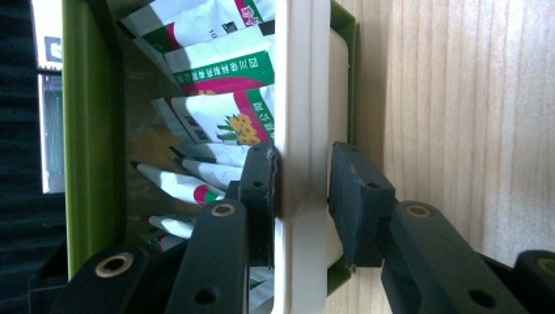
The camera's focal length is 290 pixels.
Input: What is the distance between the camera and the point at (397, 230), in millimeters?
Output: About 65 millimeters.
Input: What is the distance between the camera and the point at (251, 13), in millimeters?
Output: About 92 millimeters.
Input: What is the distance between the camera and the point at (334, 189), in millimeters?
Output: About 92 millimeters.
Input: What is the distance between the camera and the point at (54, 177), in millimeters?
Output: About 1585 millimeters.
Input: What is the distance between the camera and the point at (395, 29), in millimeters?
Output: About 129 millimeters.
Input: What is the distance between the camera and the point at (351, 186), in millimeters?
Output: About 78 millimeters.
